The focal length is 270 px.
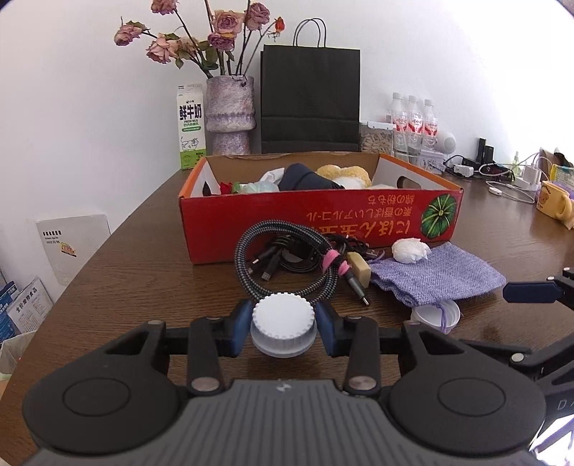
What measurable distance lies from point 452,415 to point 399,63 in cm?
90.8

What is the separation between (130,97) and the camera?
64.0 cm

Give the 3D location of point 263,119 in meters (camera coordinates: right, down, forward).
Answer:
(-0.052, -0.301, 0.622)

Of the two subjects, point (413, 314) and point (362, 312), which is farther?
point (362, 312)

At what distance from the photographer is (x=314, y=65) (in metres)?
0.57

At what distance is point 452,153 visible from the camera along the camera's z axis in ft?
2.48

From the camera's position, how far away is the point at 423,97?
0.70m

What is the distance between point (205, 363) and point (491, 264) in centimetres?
33.6

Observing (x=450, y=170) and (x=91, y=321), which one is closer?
(x=91, y=321)

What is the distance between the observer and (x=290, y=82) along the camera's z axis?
1.936 ft

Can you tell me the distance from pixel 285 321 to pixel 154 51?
591mm

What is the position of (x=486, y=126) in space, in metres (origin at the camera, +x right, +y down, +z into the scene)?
(0.778, -0.438, 0.745)

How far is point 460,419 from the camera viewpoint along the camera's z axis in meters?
0.04

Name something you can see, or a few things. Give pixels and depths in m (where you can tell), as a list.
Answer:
- milk carton (192, 125): 0.626 m
- coiled braided cable (287, 262)
- white ribbed cap (283, 321): 0.140 m
- black paper bag (310, 104): 0.615 m
- white paper wad (409, 250): 0.245 m
- red cardboard box (323, 222): 0.259 m

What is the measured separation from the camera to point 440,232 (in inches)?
11.76

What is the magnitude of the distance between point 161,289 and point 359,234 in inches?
8.06

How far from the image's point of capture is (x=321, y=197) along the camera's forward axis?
24.5 centimetres

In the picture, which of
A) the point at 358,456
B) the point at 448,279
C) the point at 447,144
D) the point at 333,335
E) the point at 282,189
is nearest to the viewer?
the point at 358,456
